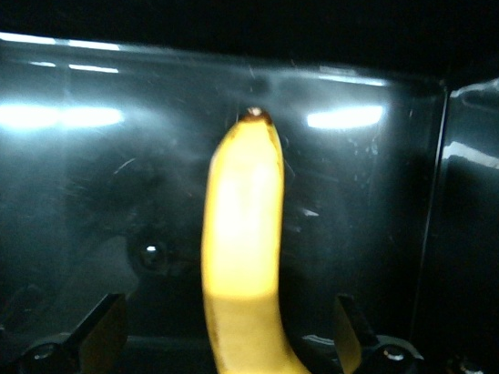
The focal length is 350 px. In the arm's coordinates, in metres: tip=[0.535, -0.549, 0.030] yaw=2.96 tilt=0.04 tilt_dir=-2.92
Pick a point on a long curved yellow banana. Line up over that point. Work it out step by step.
Long curved yellow banana: at (243, 258)
Going straight down, the gripper lands at: (230, 314)
Error right in the image: about 0.007 m
Error up in the image: about 0.029 m
Image right, in the arm's axes = (cos(yaw), sin(yaw)) = (cos(2.96), sin(2.96)) = (-0.984, 0.181)
Image up, in the arm's axes = (-sin(yaw), cos(yaw)) = (-0.181, -0.984)
Move = error right * image right + error up * image up = 0.007 * (-0.984, 0.181) + 0.029 * (-0.181, -0.984) = (-0.012, -0.027) m
Goal = tip + move = (0.535, -0.549) + (-0.012, -0.027) = (0.523, -0.576) m
Distance to move = sqrt((-0.012)^2 + (-0.027)^2) = 0.030 m
Lined up to begin with (within 0.02 m)? 0.030 >= 0.02, so no
